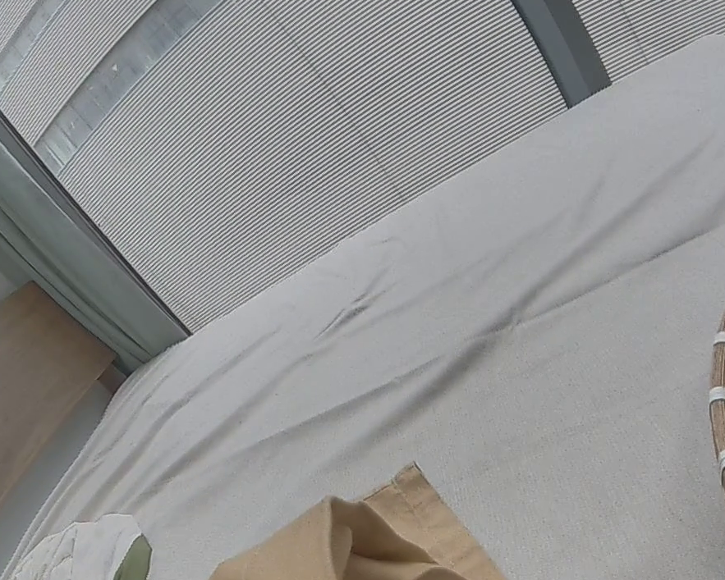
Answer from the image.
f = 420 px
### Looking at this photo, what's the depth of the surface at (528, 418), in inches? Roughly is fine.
Close to 12 inches.

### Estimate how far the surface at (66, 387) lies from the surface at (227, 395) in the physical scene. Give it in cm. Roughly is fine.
It comes to 76 centimeters.

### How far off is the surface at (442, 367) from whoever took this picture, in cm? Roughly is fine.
That's 41 centimeters.

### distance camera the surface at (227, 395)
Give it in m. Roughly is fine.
I'd say 0.67 meters.

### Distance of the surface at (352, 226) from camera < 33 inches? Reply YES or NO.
NO.

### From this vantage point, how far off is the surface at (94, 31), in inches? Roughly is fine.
The surface at (94, 31) sits about 39 inches away.

